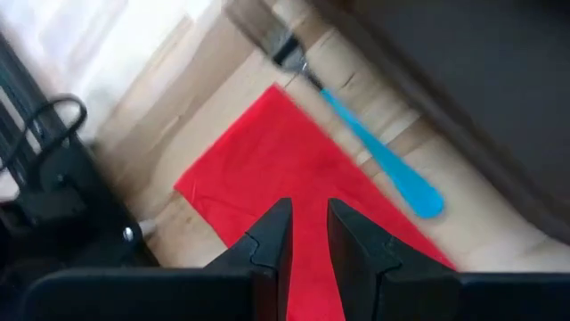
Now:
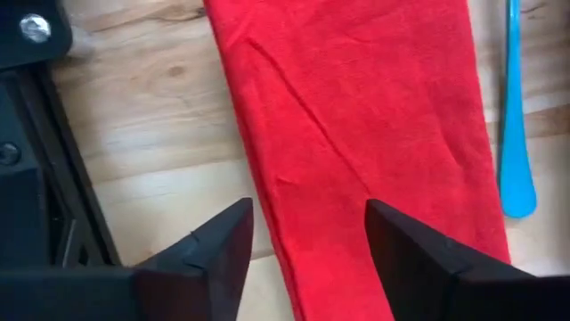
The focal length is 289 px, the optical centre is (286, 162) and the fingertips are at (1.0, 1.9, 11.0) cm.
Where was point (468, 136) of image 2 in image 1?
[348, 181]
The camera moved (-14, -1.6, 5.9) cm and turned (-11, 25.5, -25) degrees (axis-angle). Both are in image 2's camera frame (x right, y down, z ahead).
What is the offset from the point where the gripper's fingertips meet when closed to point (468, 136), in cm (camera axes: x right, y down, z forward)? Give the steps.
Match in image 1: (348, 181)
Lens distortion: small
Corrected for the turn = (348, 181) rotated by (11, -25.5, 25) degrees = (219, 122)
Disparity in x = 219 - 468 = -249 px
Pixels from centre = 219 - 286 = -67 px
Depth = (focal length * move right - pixels from centre * move ahead) / disparity = (289 * (-14) - (-67) * 5.9) / (-249) = (-4046 - (-395.3)) / (-249) = -3650.7 / (-249) = 14.7 cm
Right of the camera = (x - centre x) * depth / focal length = (468 - 286) * 14.7 / 289 = 9.3 cm
Down from the camera = (y - centre y) * depth / focal length = (136 - 162) * 14.7 / 289 = -1.3 cm
Offset = (right, down, depth) - fingertips = (9.3, -1.3, 14.7) - (1.0, 1.9, 11.0) = (8.3, -3.2, 3.7) cm
Would the fingertips close on that exact spot? no
